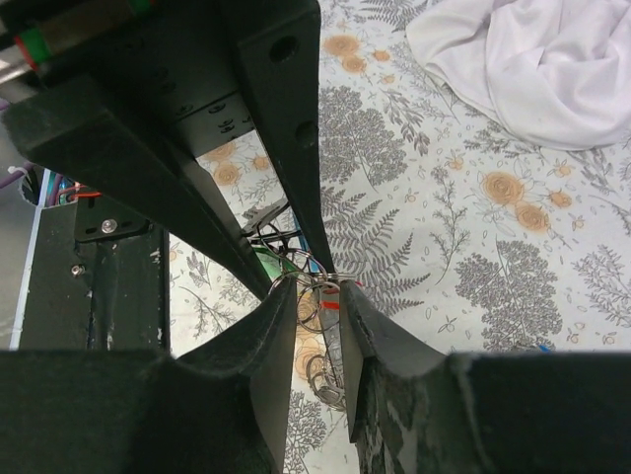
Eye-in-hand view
Measured from the camera, point (x=441, y=148) is 41.0 cm away.
The estimated depth of point (x=412, y=211) from the camera is 37.4 cm.
Point (x=114, y=203) is at a depth of 38.2 cm.
From the lens, point (x=303, y=247) is about 16.6 cm away.
In camera coordinates, point (x=409, y=41) has a depth of 49.0 cm.
The z-distance from the camera to point (x=259, y=267) is 15.8 cm.
